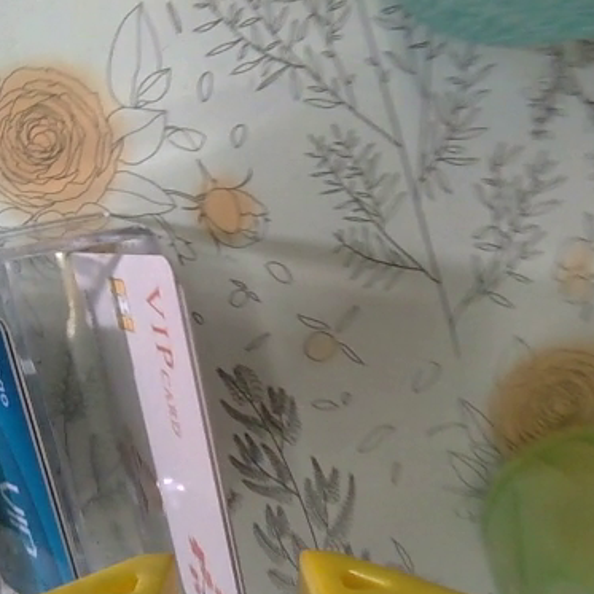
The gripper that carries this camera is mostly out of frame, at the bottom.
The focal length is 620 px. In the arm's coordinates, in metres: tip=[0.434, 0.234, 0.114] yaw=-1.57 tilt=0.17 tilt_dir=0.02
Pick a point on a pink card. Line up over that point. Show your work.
Pink card: at (182, 446)
Spot straight below the gripper: (233, 373)
Offset right in the image ≈ -0.011 m
Offset up in the image ≈ 0.004 m
Image right, in the arm's axes = (cos(yaw), sin(yaw)) = (cos(-1.57), sin(-1.57)) = (0.001, -1.000)
Image up, in the arm's axes = (-sin(yaw), cos(yaw)) = (1.000, 0.001)
Move = offset right · image right + offset up · image up = -0.011 · (0.001, -1.000) + 0.004 · (1.000, 0.001) = (0.004, 0.011) m
Goal = tip + move = (0.434, 0.234) + (0.004, 0.011) = (0.438, 0.245) m
Distance to move = √(0.004² + 0.011²) = 0.012 m
Lined up before moving (within 0.02 m)? 0.012 < 0.02, so yes
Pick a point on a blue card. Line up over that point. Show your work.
Blue card: at (32, 554)
Spot straight below the gripper: (233, 373)
Offset right in the image ≈ -0.053 m
Offset up in the image ≈ -0.034 m
Image right, in the arm's axes = (cos(yaw), sin(yaw)) = (cos(-1.57), sin(-1.57)) = (0.001, -1.000)
Image up, in the arm's axes = (-sin(yaw), cos(yaw)) = (1.000, 0.001)
Move = offset right · image right + offset up · image up = -0.053 · (0.001, -1.000) + (-0.034) · (1.000, 0.001) = (-0.034, 0.053) m
Goal = tip + move = (0.434, 0.234) + (-0.034, 0.053) = (0.400, 0.287) m
Distance to move = √((-0.034)² + 0.053²) = 0.063 m
Lined up before moving (within 0.02 m)? 0.063 ≥ 0.02, so no
